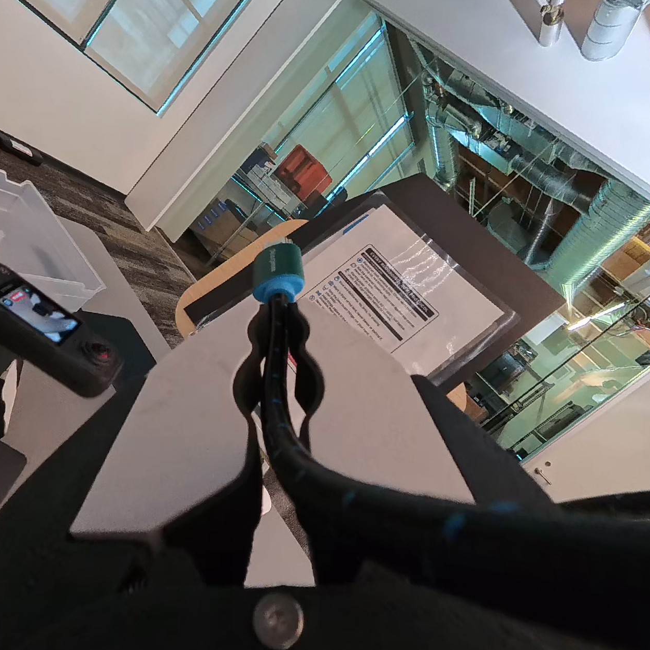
**Question:** Let me know the depth of point (190, 417).
**Answer:** 81 millimeters.

**Question:** Which one is less deep in the scene, point (219, 286) or point (106, 420)?
**Answer:** Point (106, 420).

**Question:** What distance separates point (374, 468) from the camera?
**Answer:** 75 millimeters.

**Question:** Camera-wise, point (602, 373) or point (569, 84), which is closer?
**Answer:** Point (569, 84).

**Question:** Checking: how far is point (119, 346) from my camera right now?
**Answer:** 612 millimeters.

**Question:** What's the as-the-crow-flies distance from point (119, 346) to point (190, 417)?
**Answer:** 606 millimeters.

